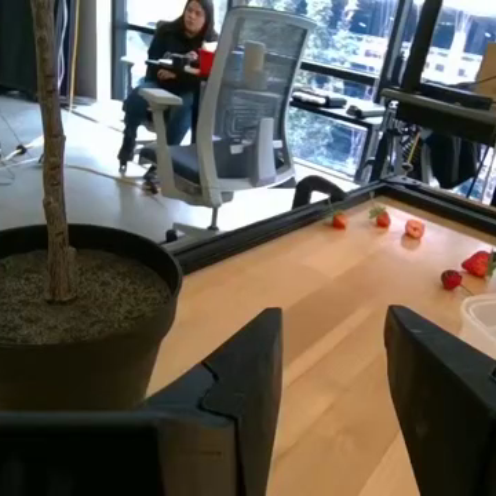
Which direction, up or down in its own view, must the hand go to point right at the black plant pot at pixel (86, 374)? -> down
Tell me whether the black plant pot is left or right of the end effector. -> left
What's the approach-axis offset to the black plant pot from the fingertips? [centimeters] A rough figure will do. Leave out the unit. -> 8
